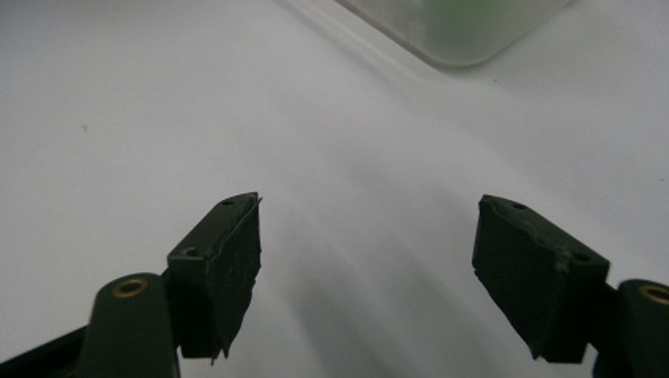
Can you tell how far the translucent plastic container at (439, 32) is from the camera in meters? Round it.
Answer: 0.16
